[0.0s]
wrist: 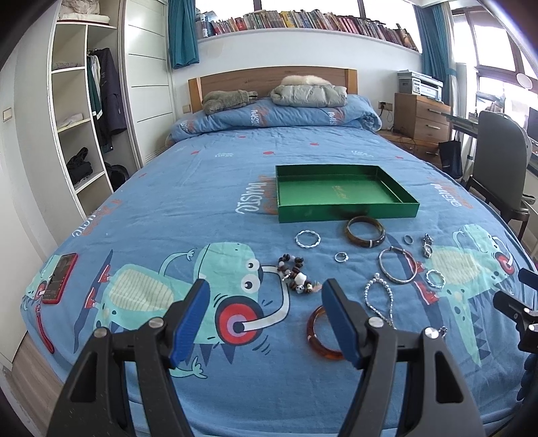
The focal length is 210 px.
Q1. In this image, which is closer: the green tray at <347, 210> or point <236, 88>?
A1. The green tray at <347, 210>.

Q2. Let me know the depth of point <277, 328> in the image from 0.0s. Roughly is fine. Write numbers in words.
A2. Two hundred twenty-three millimetres.

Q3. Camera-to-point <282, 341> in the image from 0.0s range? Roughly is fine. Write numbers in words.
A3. Two hundred nine millimetres.

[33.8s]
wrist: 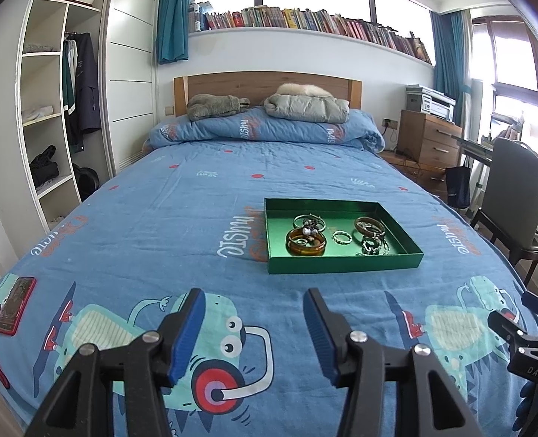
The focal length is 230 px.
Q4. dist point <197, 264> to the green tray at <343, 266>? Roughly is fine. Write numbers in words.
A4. Two hundred forty-seven millimetres.

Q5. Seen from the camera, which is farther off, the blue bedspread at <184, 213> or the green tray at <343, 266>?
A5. The blue bedspread.

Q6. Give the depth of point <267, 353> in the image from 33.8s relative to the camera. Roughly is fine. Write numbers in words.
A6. Two hundred forty-four millimetres.

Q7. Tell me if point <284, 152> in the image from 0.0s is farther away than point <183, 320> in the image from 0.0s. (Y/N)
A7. Y.

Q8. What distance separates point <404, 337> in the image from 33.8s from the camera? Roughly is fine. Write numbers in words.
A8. Two hundred forty-nine millimetres.

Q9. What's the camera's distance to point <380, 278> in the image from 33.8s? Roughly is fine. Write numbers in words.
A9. Three hundred fifty-one millimetres.

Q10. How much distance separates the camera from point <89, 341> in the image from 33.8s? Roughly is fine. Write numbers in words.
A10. Two hundred sixteen millimetres.

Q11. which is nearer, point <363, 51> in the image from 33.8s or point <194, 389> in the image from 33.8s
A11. Point <194, 389> in the image from 33.8s.

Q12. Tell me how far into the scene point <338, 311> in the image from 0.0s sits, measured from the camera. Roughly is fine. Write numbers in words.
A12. Eighty-eight millimetres.

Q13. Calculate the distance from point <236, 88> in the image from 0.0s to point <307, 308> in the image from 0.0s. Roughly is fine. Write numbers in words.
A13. One thousand nine hundred sixteen millimetres.

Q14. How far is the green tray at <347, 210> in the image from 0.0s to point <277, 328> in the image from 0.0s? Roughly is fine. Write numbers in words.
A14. Two hundred forty-two millimetres.

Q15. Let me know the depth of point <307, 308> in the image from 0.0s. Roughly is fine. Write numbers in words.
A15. Two hundred forty-one millimetres.

